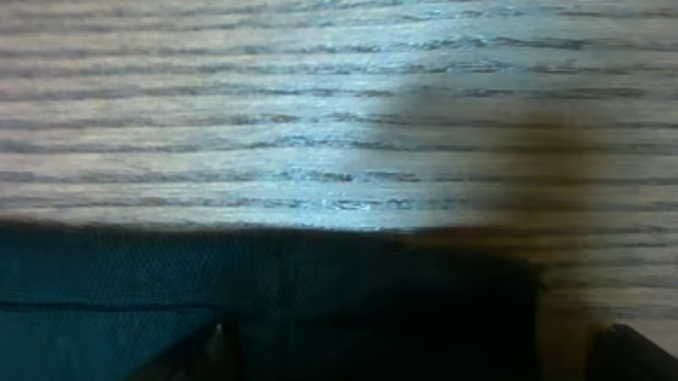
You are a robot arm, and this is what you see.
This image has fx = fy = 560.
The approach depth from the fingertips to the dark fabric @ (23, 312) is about 1.0 cm.
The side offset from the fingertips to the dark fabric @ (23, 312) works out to 7.3 cm to the left.
